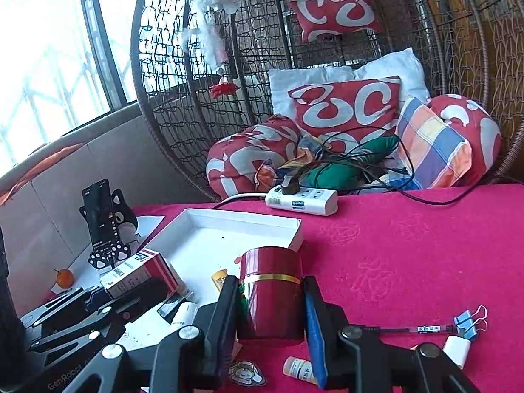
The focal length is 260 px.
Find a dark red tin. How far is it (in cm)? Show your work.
Pixel: (270, 294)
Endpoints: (243, 293), (302, 294)
Size in pixels = √((302 − 243)² + (294 − 293)²) = 59 px
True size ≈ 2.5 cm
Distance = focal length × true size ÷ size in pixels = 260 × 2.5 ÷ 59 = 11.0 cm
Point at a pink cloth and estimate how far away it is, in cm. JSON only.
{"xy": [464, 259], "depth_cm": 27.3}
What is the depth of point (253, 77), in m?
0.899
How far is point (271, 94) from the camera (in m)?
0.902
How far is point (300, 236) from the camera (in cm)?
38.1
